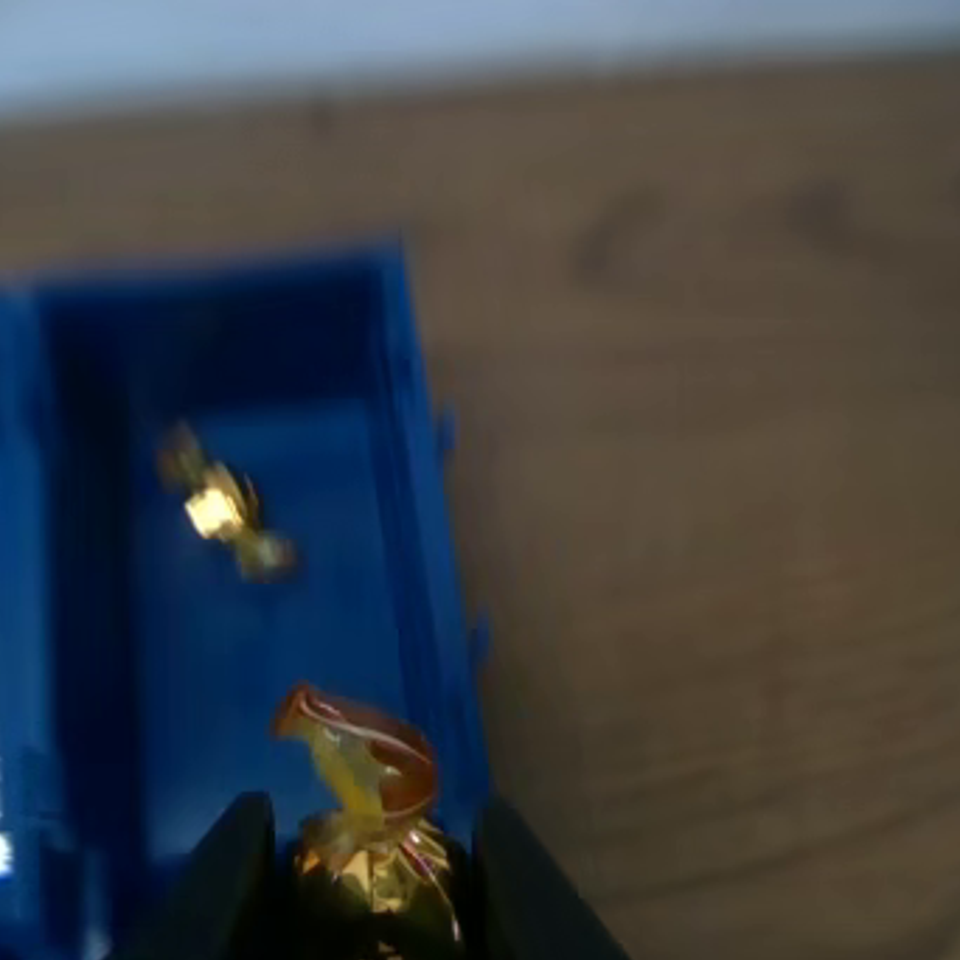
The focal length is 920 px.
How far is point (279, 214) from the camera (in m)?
0.334
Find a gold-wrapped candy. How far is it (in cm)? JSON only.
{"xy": [383, 958], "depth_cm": 7.6}
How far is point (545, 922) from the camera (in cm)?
6.8
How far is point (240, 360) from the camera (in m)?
0.267
